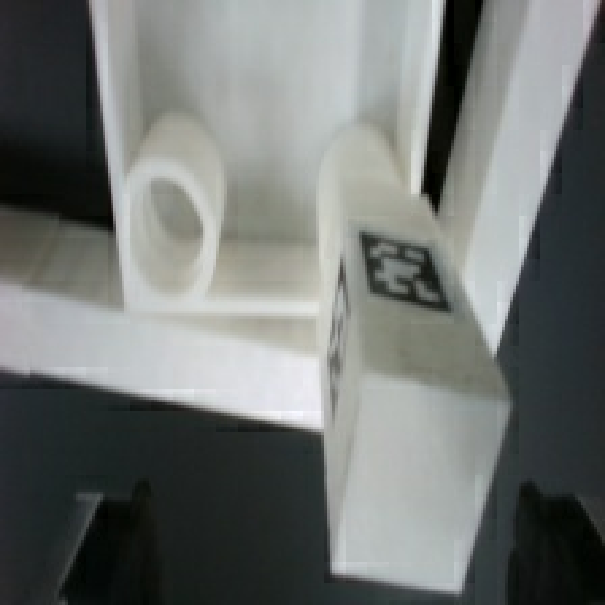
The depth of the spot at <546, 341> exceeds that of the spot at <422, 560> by 10 cm.
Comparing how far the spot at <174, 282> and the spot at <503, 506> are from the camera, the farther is the spot at <503, 506>.
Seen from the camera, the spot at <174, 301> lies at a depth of 15 cm.
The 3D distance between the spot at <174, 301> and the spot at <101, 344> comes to 3 cm.
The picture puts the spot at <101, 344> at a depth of 16 cm.
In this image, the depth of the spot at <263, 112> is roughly 16 cm.
